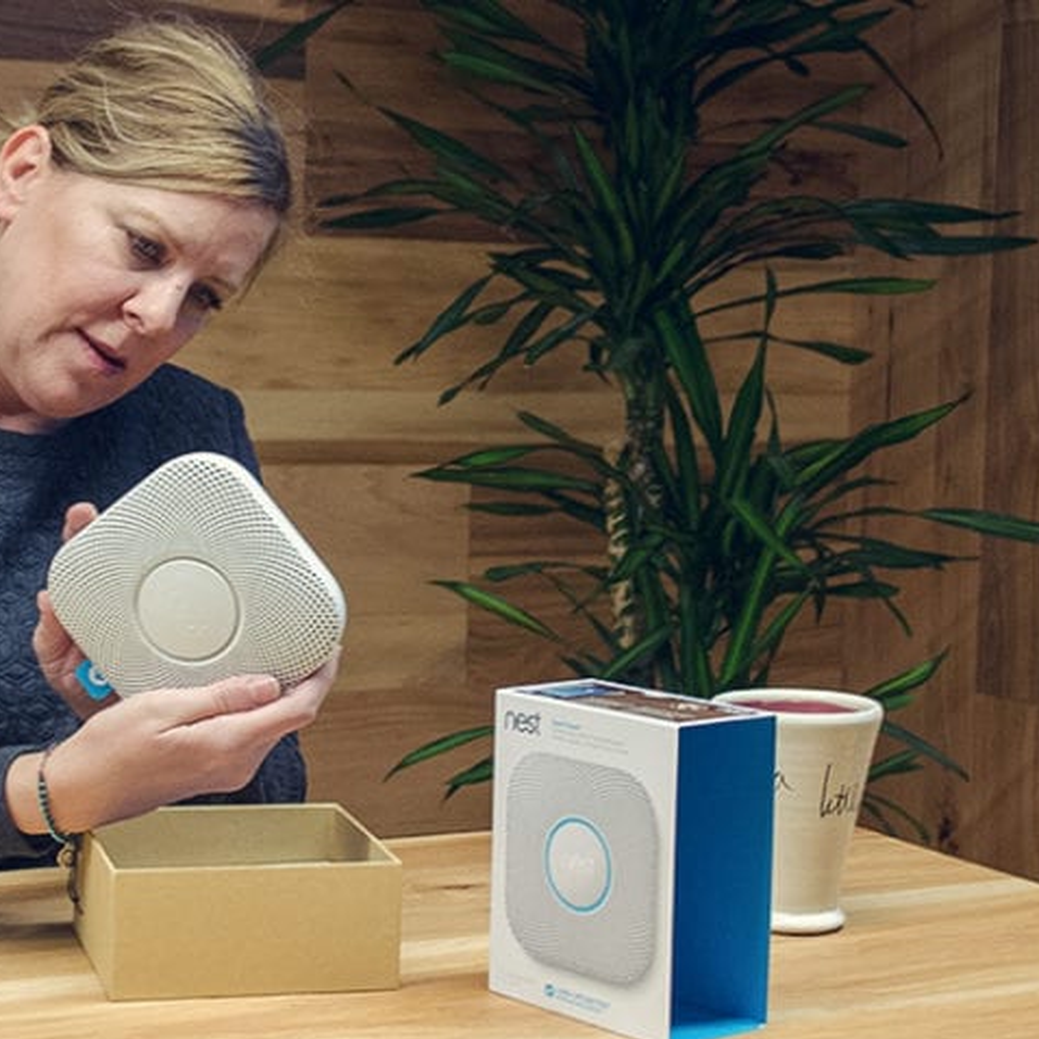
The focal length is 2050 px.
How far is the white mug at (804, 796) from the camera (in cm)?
141.6
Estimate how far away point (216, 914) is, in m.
1.229
